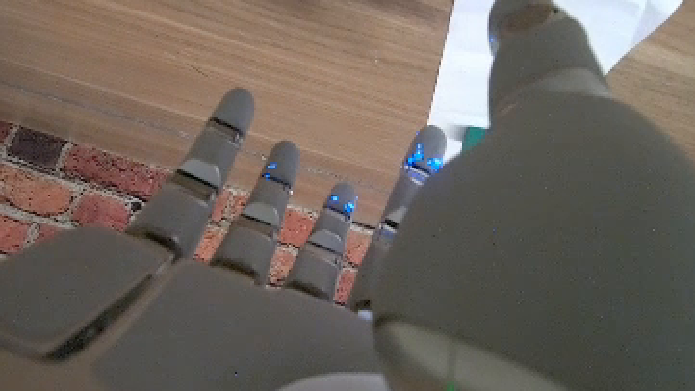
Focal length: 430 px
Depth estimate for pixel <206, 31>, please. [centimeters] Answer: 27.0 cm
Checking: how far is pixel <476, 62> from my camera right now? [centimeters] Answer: 23.1 cm
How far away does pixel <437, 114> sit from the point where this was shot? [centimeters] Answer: 29.9 cm
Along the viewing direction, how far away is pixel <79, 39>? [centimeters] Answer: 32.8 cm
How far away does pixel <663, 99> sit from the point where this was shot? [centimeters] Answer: 22.4 cm
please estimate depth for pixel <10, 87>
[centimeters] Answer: 51.1 cm
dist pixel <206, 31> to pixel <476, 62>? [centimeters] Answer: 16.7 cm
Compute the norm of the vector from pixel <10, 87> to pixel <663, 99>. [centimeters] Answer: 64.7 cm
